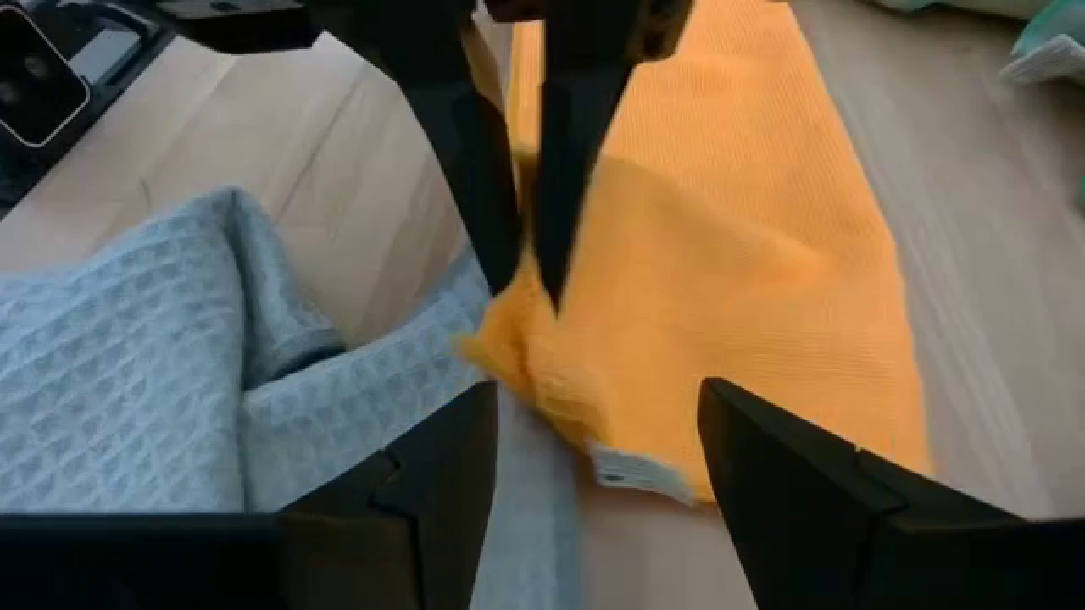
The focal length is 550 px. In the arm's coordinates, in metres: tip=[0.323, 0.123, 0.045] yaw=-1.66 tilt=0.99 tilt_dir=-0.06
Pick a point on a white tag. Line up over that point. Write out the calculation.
White tag: at (628, 468)
Going straight down, the gripper lands at: (590, 493)
Error right in the image ≈ 0.011 m
Error up in the image ≈ 0.003 m
Image right, in the arm's axes = (cos(yaw), sin(yaw)) = (cos(-1.66), sin(-1.66)) = (-0.089, -0.996)
Image up, in the arm's axes = (-sin(yaw), cos(yaw)) = (0.996, -0.089)
Move = error right × image right + error up × image up = 0.011 × (-0.089, -0.996) + 0.003 × (0.996, -0.089) = (0.002, -0.011) m
Target = tip + move = (0.323, 0.123) + (0.002, -0.011) = (0.325, 0.112) m
Distance to move = √(0.002² + (-0.011)²) = 0.011 m
Already lined up (within 0.02 m)? 0.011 < 0.02, so yes
